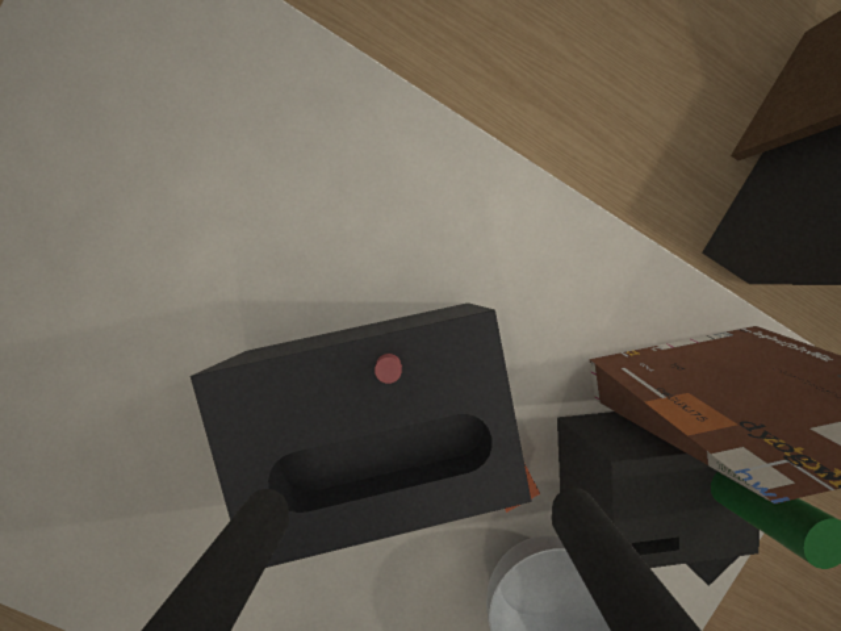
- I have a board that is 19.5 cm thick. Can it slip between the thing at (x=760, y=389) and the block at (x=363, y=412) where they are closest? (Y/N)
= N
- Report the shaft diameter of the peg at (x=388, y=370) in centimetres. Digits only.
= 1.5
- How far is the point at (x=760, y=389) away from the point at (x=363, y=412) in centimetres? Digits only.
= 25.0
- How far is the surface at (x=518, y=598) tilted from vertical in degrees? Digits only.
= 90
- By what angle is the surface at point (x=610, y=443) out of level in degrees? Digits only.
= 90
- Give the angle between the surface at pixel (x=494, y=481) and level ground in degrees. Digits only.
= 0
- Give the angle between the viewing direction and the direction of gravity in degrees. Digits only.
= 6
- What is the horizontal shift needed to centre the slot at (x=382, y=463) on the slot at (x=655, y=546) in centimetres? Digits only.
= 18.5
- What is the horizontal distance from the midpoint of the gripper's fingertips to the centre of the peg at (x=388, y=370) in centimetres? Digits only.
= 1.6
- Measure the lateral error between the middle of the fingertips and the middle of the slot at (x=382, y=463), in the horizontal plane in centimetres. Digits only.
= 4.7
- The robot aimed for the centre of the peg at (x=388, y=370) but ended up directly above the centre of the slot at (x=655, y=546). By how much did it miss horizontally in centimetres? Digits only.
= 20.9
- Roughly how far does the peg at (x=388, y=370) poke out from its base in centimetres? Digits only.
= 1.0
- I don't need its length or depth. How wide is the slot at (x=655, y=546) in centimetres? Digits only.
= 0.9
